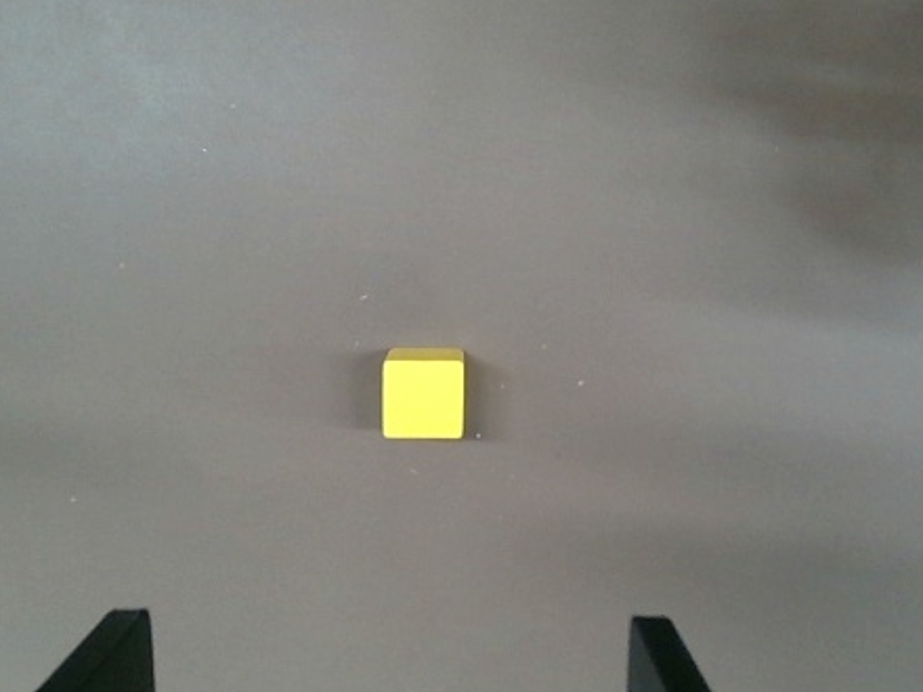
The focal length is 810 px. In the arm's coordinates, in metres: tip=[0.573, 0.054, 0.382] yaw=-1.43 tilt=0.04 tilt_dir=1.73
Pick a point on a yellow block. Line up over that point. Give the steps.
Yellow block: at (420, 378)
Spot straight below the gripper: (450, 372)
Error right in the picture ≈ -0.019 m
Error up in the picture ≈ -0.003 m
Picture right, in the arm's axes = (cos(yaw), sin(yaw)) = (cos(-1.43), sin(-1.43)) = (0.140, -0.990)
Picture up, in the arm's axes = (-sin(yaw), cos(yaw)) = (0.990, 0.140)
Move = error right × picture right + error up × picture up = -0.019 × (0.140, -0.990) + (-0.003) × (0.990, 0.140) = (-0.006, 0.018) m
Target = tip + move = (0.573, 0.054) + (-0.006, 0.018) = (0.567, 0.072) m
Distance to move = √((-0.006)² + 0.018²) = 0.019 m
Already lined up (within 0.02 m)? 0.019 < 0.02, so yes
